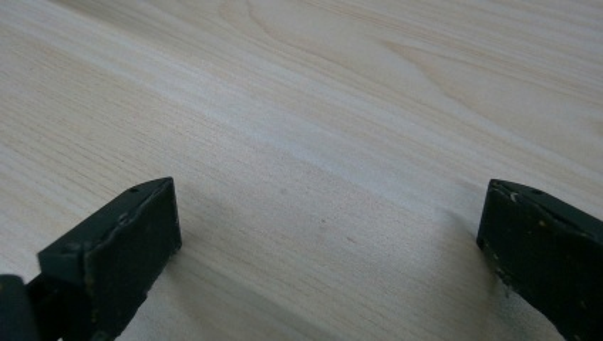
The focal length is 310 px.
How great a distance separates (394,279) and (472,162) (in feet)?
0.173

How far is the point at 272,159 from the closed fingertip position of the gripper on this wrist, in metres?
0.022

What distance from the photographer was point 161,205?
0.075 metres

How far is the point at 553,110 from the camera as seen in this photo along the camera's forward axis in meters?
0.123

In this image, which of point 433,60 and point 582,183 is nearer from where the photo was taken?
point 582,183

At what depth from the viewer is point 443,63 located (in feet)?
0.439

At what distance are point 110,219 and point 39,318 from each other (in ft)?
0.063

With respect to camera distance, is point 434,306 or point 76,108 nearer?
point 434,306

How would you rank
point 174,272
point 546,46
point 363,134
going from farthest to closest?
point 546,46, point 363,134, point 174,272

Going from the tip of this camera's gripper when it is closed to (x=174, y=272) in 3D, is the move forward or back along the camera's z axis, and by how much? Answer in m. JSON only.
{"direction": "back", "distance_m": 0.022}

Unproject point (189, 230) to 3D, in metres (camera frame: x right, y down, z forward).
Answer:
(-0.037, 0.020, 0.102)

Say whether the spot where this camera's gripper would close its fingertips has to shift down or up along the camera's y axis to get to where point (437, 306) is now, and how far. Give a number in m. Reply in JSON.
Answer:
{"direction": "down", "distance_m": 0.034}

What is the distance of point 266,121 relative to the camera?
0.396 feet

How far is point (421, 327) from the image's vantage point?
8.9 cm

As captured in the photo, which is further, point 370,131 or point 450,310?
point 370,131

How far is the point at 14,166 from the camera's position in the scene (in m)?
0.112

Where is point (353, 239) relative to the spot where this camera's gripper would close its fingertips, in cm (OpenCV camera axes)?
(0.8, 1.6, -1.2)

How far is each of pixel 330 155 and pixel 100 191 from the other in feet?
0.271

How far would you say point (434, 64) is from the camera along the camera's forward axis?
0.439 feet

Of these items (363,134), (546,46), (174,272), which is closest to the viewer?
(174,272)

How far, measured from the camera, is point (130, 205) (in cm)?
6.7

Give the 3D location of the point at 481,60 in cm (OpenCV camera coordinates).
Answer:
(7.9, -4.8, 13.5)

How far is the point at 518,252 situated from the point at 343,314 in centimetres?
4.9

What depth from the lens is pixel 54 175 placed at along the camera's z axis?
11.1cm

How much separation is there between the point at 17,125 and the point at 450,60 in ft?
0.589

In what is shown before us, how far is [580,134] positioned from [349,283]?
0.352 feet

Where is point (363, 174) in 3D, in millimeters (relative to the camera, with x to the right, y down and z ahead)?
(22, 1, 111)
